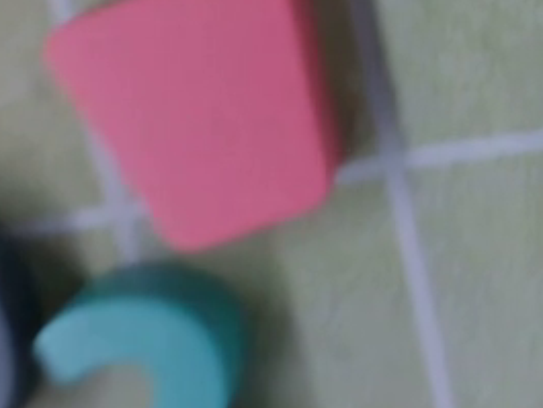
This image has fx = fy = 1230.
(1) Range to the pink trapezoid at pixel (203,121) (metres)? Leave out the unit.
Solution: 0.156
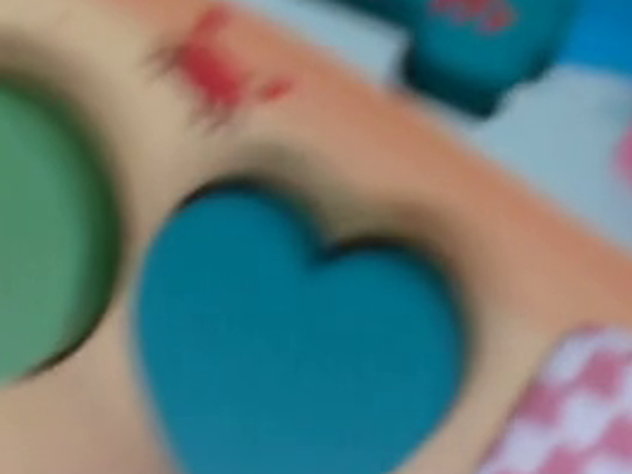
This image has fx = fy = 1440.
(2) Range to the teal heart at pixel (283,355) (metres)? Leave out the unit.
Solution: 0.143
